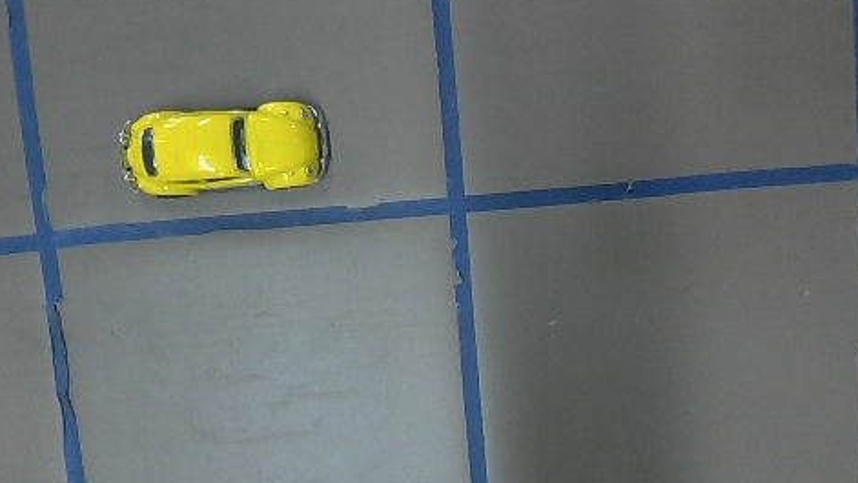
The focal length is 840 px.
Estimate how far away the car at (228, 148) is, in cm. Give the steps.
Real size ≈ 11.2 cm
Edge pixels: (122, 158), (327, 140)
Size in the image = sqrt((327 - 122)^2 + (158 - 140)^2) = 206 px
Depth = focal length * real size / size in the image = 840 * 11.2 / 206 = 45.7 cm
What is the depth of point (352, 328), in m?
0.501
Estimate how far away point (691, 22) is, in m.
0.483
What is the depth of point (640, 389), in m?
0.507
